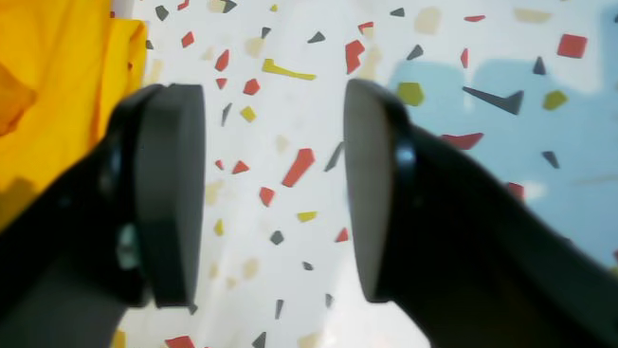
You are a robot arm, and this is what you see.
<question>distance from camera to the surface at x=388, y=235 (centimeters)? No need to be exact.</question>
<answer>9 cm</answer>
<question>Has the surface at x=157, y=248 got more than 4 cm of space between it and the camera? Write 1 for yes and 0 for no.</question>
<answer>1</answer>
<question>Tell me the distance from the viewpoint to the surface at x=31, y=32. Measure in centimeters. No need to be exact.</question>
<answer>31 cm</answer>
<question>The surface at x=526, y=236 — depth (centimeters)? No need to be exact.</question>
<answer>7 cm</answer>
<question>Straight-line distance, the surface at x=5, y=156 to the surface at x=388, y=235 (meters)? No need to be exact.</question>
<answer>0.30 m</answer>
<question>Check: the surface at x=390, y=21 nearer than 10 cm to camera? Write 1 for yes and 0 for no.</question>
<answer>0</answer>
